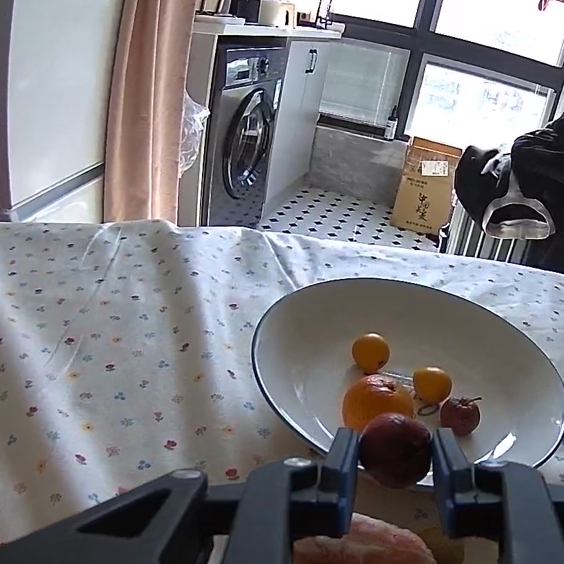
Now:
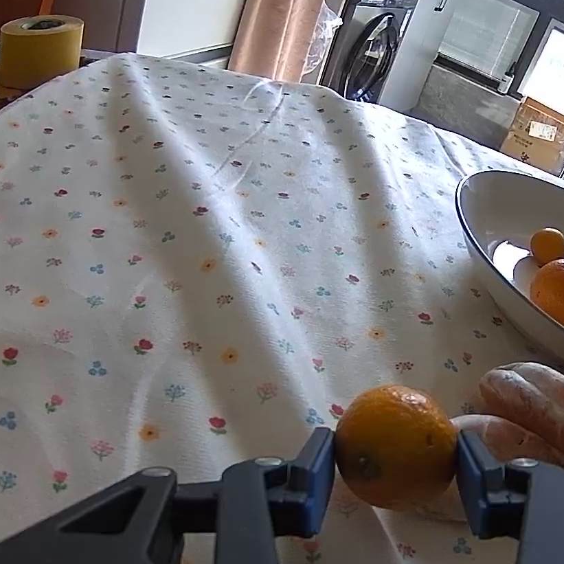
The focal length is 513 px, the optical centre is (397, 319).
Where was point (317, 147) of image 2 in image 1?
[145, 298]
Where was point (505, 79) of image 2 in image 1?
[389, 124]
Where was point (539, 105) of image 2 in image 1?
[427, 143]
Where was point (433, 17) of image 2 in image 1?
[306, 79]
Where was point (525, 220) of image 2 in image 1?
[349, 328]
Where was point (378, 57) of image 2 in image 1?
[257, 134]
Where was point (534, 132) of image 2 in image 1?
[427, 172]
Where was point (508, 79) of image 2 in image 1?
[392, 123]
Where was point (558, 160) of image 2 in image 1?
[450, 197]
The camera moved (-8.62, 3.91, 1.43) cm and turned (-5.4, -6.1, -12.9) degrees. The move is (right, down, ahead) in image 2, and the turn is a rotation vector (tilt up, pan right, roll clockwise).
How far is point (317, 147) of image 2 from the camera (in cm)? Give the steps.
Match in image 1: (145, 298)
Lens distortion: too large to triangulate
Estimated depth ≈ 37.0 cm
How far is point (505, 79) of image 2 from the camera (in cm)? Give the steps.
Match in image 1: (389, 124)
Lens distortion: too large to triangulate
Estimated depth ≈ 255.3 cm
